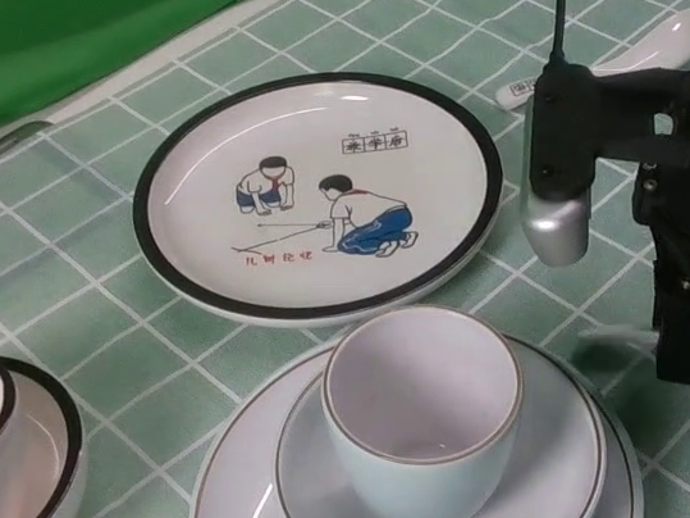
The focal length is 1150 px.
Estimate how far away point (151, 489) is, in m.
0.493
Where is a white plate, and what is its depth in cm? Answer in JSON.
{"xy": [348, 150], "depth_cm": 64.1}
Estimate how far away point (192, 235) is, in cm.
59.1
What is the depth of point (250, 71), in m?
0.705
